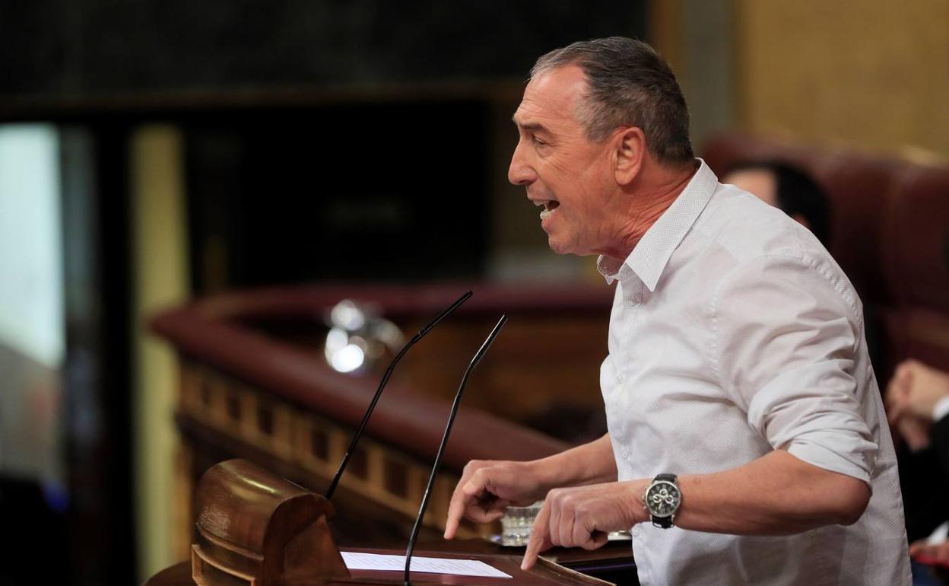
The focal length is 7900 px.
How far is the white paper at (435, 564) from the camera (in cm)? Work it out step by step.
Edge pixels: (342, 560), (502, 571)
Physical size ≈ 18.0 cm
Size in the image = √((502 − 342)² + (571 − 560)²) = 160 px
Distance from the camera = focal length × physical size ÷ size in the image = 7900 × 18.0 ÷ 160 = 888.8 cm
